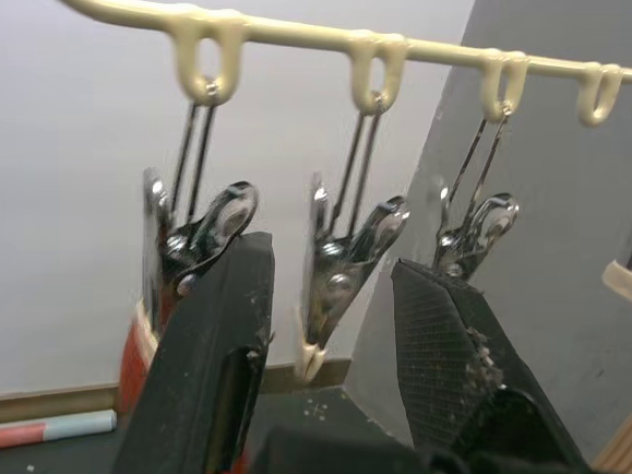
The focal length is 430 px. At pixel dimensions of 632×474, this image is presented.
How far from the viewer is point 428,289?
0.289ft

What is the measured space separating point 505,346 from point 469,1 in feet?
3.298

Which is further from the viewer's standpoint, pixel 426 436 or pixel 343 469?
pixel 426 436

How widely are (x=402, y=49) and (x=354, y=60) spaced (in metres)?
0.019

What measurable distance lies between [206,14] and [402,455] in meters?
0.121

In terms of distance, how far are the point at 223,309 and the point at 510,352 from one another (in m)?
0.048

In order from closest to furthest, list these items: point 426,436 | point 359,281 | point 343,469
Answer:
1. point 343,469
2. point 426,436
3. point 359,281

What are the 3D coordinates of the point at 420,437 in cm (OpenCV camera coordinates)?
(1.9, 3.6, 7.7)

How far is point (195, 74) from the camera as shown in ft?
0.443

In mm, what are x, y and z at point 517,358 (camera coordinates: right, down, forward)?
(33, 20, 69)

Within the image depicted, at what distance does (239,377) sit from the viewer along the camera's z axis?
0.212 ft

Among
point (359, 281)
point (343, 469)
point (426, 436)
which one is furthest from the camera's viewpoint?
point (359, 281)

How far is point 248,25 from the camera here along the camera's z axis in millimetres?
126

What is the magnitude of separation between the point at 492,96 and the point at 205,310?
0.163m

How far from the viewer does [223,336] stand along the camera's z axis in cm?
6.5

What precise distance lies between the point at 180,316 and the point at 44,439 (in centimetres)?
101.9

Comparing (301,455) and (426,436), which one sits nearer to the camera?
(301,455)

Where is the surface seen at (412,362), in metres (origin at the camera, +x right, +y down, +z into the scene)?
(0.020, 0.026, 0.087)

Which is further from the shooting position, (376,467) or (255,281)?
(255,281)

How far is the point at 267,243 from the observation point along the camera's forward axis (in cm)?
9.7

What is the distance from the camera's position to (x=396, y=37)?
14.9cm

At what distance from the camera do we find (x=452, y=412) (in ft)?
0.228

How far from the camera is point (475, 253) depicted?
0.678 ft
